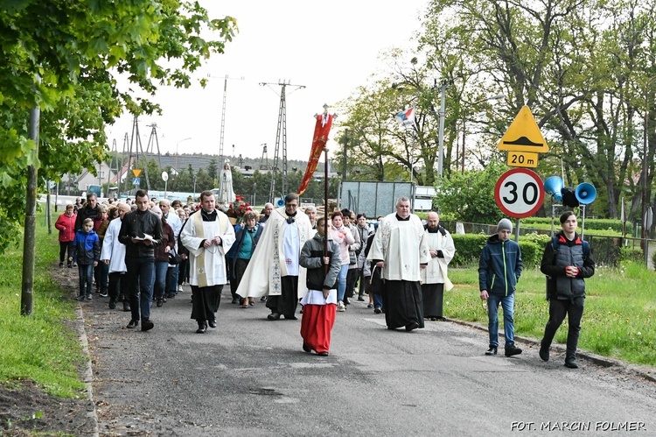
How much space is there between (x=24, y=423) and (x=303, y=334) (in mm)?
5055

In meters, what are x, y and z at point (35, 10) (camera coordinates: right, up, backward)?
(-1.86, 1.32, -6.21)

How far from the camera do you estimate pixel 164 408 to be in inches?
318

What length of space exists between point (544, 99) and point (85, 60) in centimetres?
4389

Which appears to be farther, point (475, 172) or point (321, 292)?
point (475, 172)

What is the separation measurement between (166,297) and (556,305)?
965 cm

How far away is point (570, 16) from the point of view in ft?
156

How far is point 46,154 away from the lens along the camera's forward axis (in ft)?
55.4

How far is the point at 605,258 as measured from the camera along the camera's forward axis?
98.6 ft

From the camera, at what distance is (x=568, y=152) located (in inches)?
2014

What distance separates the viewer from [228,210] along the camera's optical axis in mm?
20828

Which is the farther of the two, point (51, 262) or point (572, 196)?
point (51, 262)

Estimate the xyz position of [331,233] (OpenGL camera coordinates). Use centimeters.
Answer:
(4, -19, -1248)

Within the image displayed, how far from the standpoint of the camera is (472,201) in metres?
37.2

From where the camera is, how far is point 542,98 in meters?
49.3

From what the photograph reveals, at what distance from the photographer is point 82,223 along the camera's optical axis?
19375 mm

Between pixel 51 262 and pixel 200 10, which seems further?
pixel 51 262

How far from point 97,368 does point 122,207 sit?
6543mm

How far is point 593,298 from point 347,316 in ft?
19.5

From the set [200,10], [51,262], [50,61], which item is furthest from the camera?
[51,262]

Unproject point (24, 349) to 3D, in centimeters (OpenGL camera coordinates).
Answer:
(-304, -131, -978)

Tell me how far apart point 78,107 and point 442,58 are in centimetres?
3806

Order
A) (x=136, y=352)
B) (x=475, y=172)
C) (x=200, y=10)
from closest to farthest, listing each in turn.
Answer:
(x=200, y=10)
(x=136, y=352)
(x=475, y=172)
